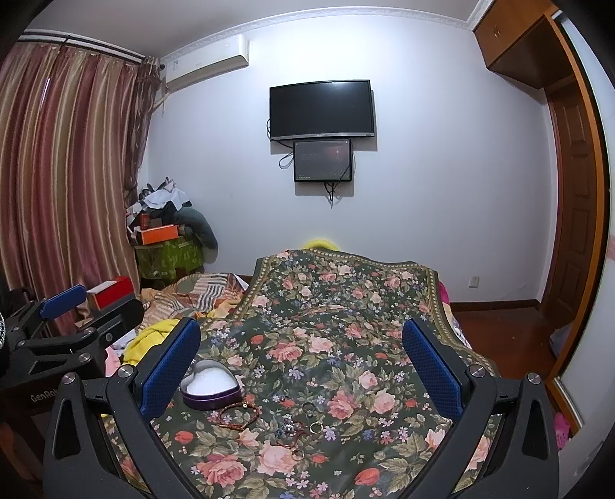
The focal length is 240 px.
So which is further, the spot at column 460, row 188 or the spot at column 460, row 382?
Answer:
the spot at column 460, row 188
Is the spot at column 468, row 277 nearer the camera than the spot at column 283, row 369 is? True or false?
Answer:
false
what is distance of the spot at column 323, row 64 to the camera
I need it in metres.
Answer:
approx. 1.37 metres
Give the depth of the spot at column 429, row 255 relative to the camera. I need it in metres.
Answer:
approx. 1.55 metres
